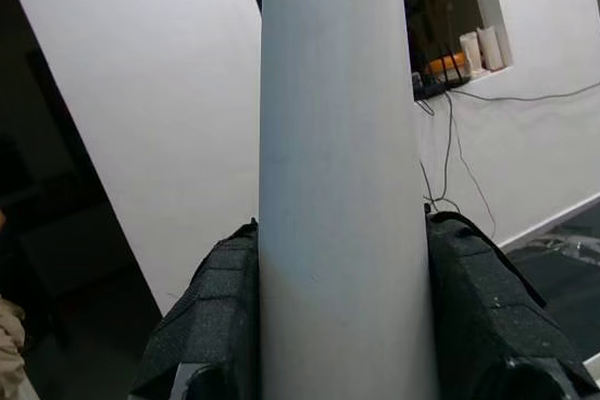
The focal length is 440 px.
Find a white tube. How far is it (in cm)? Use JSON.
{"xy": [350, 378], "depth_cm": 7.2}
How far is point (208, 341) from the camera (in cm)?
6.2
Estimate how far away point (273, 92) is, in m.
0.083
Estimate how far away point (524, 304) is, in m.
0.066
